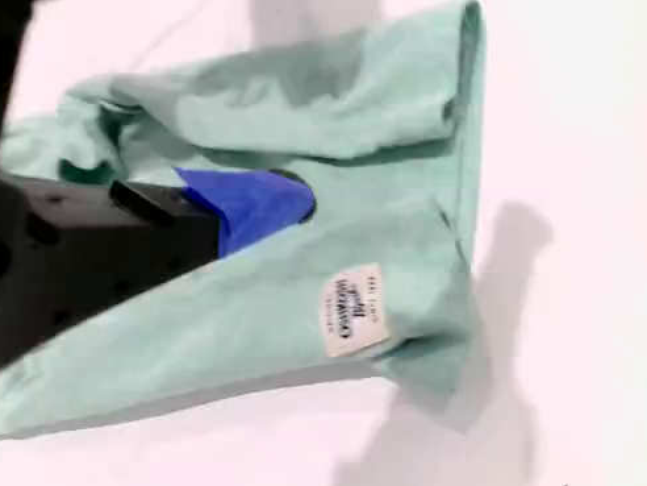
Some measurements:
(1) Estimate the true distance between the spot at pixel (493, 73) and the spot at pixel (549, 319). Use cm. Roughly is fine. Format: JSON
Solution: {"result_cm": 7}
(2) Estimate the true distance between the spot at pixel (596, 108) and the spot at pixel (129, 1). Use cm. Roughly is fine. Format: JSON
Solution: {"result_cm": 22}
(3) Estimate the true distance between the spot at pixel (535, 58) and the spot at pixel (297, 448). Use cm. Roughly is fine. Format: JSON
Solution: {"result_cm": 14}
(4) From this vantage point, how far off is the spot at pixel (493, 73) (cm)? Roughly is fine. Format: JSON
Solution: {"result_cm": 15}
